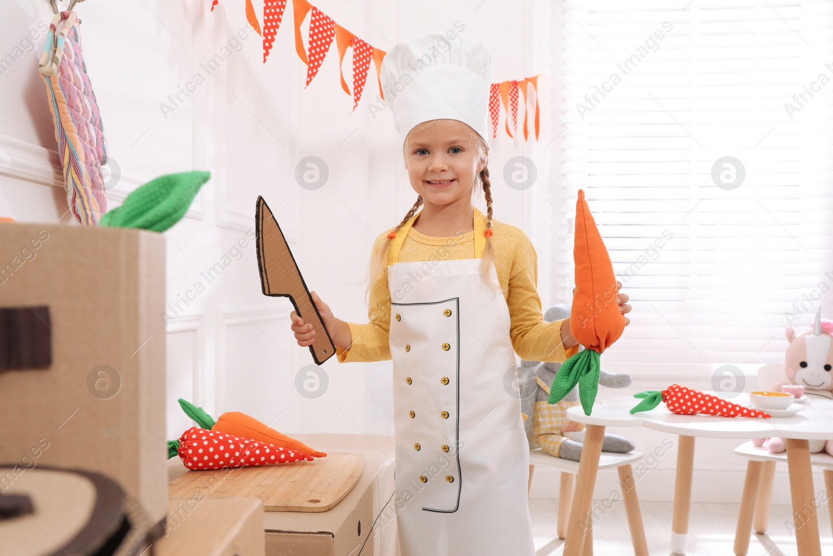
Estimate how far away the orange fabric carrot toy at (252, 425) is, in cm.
104.0
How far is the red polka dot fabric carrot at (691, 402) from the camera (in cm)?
149.7
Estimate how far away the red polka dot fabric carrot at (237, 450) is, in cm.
95.8
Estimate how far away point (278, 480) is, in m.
0.88
